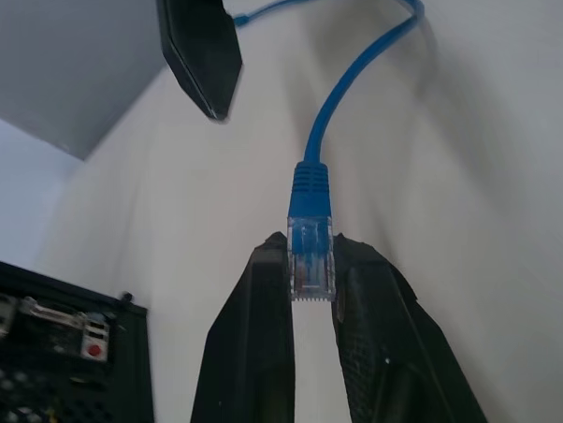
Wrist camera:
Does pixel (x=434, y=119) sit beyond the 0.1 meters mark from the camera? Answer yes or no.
yes

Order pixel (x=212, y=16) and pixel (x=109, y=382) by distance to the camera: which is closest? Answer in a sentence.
Pixel (x=212, y=16) is closer.

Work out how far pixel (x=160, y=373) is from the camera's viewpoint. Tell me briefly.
Approximately 0.256 meters.

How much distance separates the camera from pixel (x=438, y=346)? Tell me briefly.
Depth: 0.062 meters.

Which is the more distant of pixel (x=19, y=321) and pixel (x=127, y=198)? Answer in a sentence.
Pixel (x=127, y=198) is the more distant one.

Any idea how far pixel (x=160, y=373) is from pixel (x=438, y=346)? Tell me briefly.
Somewhere around 0.243 meters.

